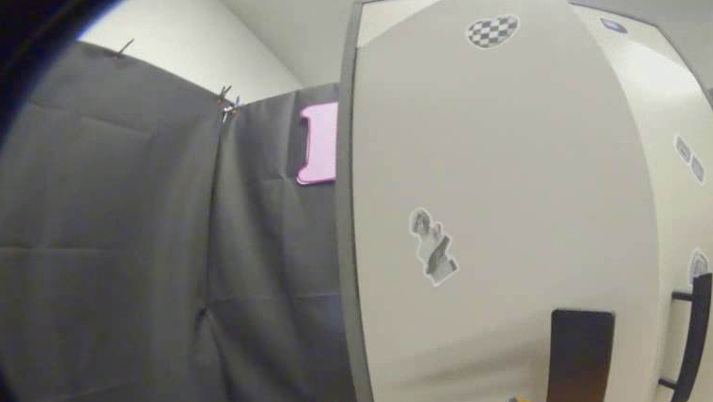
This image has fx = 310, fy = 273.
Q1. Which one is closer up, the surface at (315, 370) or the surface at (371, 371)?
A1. The surface at (371, 371).

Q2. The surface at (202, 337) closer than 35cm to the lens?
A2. No.

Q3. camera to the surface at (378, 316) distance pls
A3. 28.3cm.

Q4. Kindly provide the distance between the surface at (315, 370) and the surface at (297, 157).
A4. 79.2cm.

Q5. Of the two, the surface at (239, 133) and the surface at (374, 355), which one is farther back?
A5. The surface at (239, 133).

